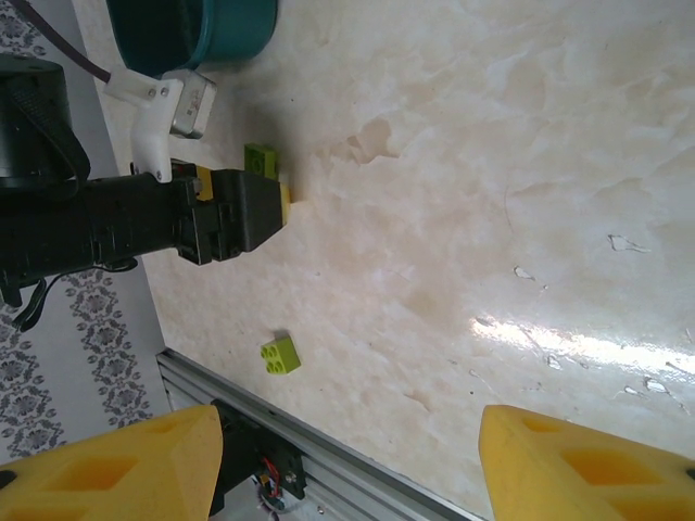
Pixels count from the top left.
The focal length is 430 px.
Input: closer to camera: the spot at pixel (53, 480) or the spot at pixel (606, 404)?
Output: spot at pixel (53, 480)
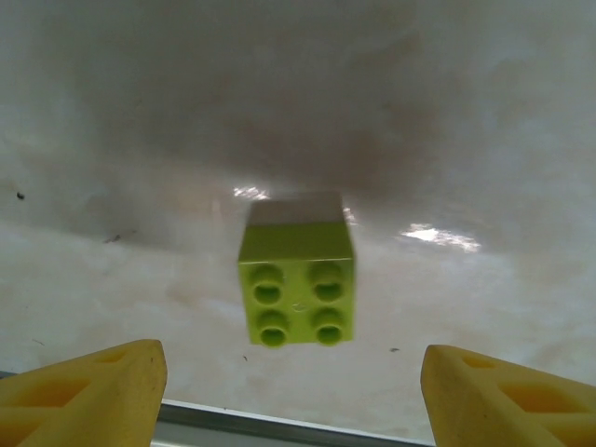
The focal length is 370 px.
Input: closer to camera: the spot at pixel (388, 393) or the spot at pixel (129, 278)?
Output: spot at pixel (129, 278)
